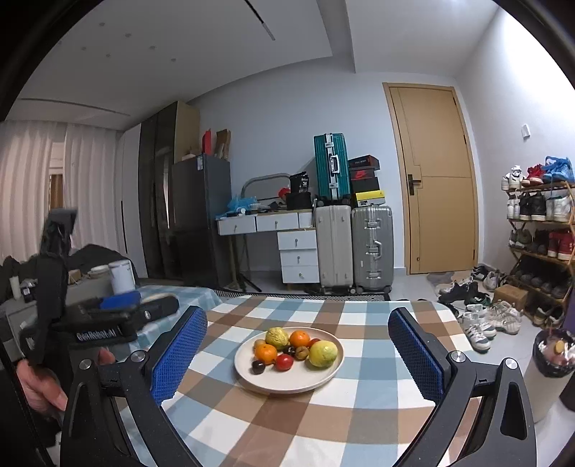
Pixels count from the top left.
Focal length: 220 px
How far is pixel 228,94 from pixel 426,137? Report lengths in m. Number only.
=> 2.56
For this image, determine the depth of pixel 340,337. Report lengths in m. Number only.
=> 0.45
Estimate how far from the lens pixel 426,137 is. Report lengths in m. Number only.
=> 1.91
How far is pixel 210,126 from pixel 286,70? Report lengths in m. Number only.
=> 1.27
